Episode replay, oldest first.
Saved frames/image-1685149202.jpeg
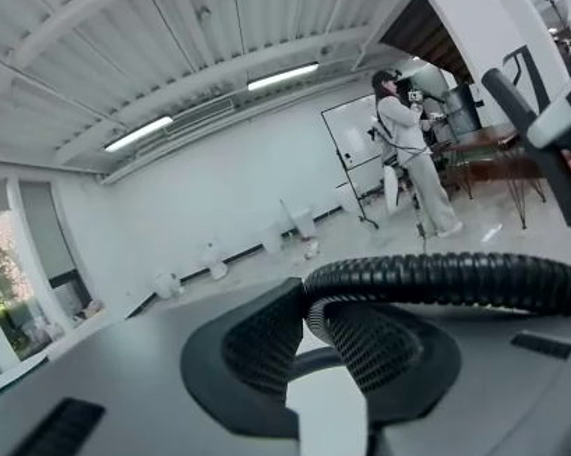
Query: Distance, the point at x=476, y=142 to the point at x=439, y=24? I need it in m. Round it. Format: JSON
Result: {"value_m": 2.8}
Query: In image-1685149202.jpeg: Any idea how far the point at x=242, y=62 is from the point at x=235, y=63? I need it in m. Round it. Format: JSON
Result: {"value_m": 0.1}
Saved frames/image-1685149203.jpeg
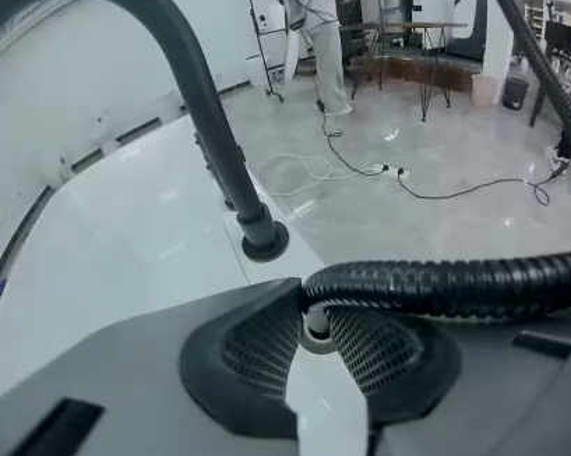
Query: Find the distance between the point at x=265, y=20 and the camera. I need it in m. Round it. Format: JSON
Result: {"value_m": 1.7}
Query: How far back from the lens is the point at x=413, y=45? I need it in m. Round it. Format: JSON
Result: {"value_m": 2.0}
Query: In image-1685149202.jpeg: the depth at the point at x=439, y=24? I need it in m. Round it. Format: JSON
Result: {"value_m": 1.8}
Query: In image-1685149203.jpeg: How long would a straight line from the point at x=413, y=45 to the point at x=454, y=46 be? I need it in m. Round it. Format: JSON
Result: {"value_m": 0.9}
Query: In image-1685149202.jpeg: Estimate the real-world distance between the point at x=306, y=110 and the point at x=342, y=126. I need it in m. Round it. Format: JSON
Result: {"value_m": 1.7}
